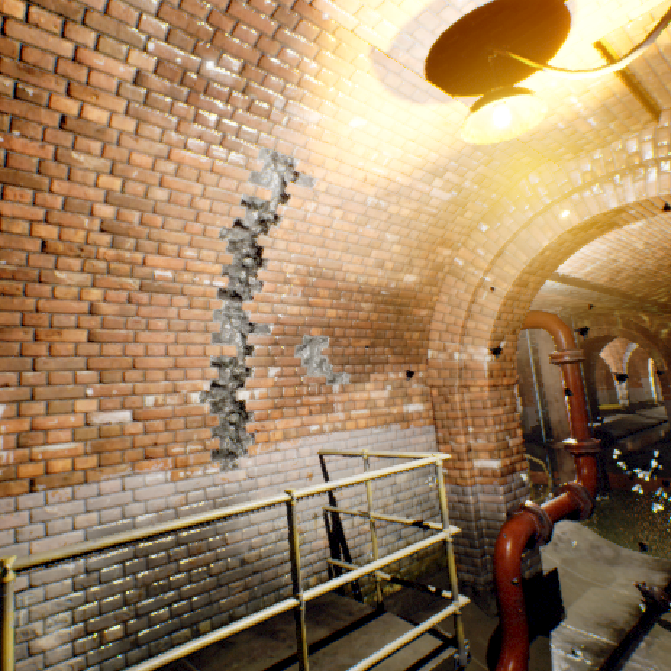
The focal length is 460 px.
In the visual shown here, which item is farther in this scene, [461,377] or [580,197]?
[461,377]

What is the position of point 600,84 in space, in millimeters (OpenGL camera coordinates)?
(1896, 1803, -3426)

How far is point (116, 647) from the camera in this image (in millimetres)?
2965

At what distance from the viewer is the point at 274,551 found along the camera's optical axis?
3.89 metres

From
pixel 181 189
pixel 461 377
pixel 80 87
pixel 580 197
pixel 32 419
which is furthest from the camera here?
pixel 461 377

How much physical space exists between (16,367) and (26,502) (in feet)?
2.70

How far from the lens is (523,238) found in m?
5.03

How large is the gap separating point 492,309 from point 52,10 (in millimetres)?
4597

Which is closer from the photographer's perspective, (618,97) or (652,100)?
(618,97)

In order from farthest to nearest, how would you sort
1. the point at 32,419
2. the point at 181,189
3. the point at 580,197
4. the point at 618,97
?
the point at 580,197 > the point at 618,97 > the point at 181,189 > the point at 32,419

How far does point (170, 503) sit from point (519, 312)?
14.2 feet

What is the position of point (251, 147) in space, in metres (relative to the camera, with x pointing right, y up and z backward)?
(-0.59, 1.31, -3.18)

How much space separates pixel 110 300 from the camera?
10.1 ft

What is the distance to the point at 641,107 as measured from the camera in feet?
12.4

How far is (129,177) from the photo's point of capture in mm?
2858

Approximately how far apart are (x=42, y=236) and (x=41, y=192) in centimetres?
27

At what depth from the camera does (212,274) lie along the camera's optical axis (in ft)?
11.6

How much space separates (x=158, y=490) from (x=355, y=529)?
2.09 m

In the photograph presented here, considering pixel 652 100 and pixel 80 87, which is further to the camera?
pixel 652 100

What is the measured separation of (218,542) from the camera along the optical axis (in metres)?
3.56

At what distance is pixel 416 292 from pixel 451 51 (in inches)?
107

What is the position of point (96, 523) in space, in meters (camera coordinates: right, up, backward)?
(-1.58, -1.24, -2.98)

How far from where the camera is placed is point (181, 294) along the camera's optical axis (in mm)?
3423
